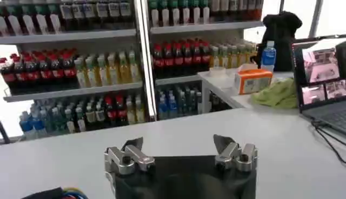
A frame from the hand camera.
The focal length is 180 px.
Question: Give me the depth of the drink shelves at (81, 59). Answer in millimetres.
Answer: 1207

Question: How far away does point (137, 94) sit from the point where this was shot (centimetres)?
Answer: 146.9

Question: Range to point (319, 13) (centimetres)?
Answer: 196.8

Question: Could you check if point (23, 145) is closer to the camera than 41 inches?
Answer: yes

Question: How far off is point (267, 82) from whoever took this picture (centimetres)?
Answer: 78.7

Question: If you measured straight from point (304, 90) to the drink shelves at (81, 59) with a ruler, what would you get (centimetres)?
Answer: 125.8

